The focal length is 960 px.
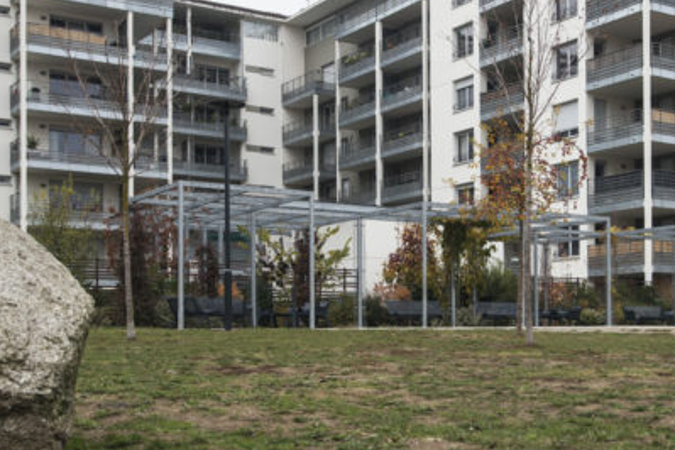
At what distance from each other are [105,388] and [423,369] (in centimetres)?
386

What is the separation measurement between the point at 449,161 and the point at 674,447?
46514 millimetres

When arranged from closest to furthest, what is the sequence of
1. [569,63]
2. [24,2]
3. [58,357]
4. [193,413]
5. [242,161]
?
[58,357] → [193,413] → [569,63] → [24,2] → [242,161]

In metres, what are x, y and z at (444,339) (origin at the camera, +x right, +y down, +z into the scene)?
(2.08, 2.21, 18.53)

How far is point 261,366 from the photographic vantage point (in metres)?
12.2

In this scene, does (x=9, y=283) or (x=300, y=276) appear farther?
(x=300, y=276)

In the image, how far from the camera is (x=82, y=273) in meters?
32.1

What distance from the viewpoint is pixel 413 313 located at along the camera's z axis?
28885 mm

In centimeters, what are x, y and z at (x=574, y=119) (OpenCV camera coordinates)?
(1100, -492, 4378)

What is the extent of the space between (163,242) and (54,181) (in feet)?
76.8

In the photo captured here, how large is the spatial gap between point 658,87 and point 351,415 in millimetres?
38285

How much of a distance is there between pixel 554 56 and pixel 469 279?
605 inches

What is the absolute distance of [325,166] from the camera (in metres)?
63.1

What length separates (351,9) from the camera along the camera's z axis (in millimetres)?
62924

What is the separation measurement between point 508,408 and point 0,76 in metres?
53.3

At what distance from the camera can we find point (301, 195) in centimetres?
2646

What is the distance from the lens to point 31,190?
5393 cm

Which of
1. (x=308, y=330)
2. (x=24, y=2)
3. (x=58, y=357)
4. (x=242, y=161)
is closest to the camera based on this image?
(x=58, y=357)

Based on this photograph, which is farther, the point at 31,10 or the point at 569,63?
the point at 31,10

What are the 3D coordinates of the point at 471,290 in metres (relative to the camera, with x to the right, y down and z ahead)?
(4.38, 2.12, 31.17)

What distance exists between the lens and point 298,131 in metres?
64.0

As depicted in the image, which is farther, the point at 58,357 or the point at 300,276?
the point at 300,276

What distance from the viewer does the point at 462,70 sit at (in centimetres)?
5149
